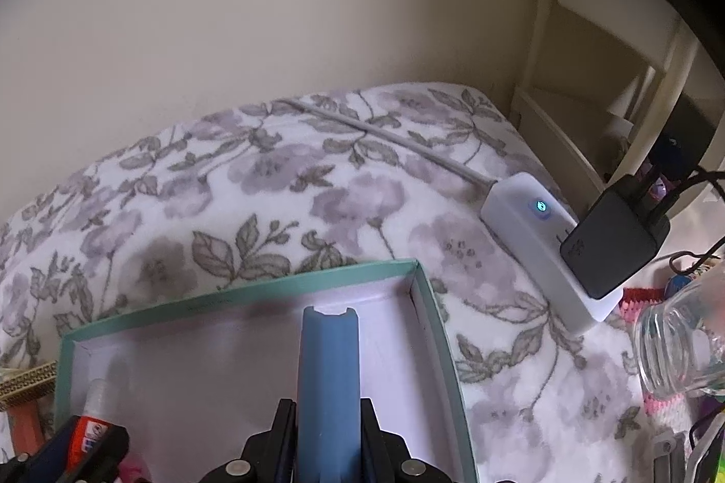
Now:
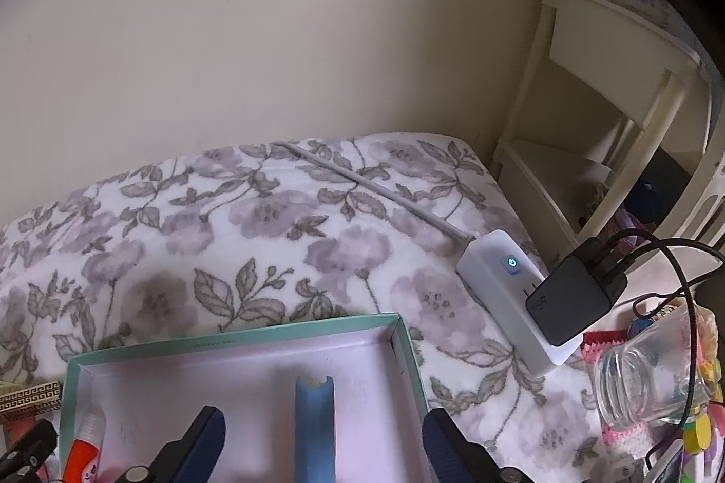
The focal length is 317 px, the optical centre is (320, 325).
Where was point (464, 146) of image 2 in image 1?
[479, 94]
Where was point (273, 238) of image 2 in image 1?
[276, 192]
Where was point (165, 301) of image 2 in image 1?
[162, 267]
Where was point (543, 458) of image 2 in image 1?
[584, 430]
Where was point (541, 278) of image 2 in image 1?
[574, 223]
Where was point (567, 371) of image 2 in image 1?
[606, 330]
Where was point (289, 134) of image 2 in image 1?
[291, 91]
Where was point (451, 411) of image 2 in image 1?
[481, 374]
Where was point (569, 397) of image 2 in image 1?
[610, 360]
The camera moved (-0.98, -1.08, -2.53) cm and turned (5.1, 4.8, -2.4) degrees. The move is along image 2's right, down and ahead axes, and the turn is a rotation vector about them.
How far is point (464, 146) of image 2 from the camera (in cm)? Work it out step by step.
Same point in image 1: (479, 94)
Lens distortion: too large to triangulate
Depth by eye: about 32.6 cm
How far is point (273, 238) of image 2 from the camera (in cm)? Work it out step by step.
Same point in image 1: (276, 192)
Lens distortion: too large to triangulate
Depth by eye: about 25.2 cm
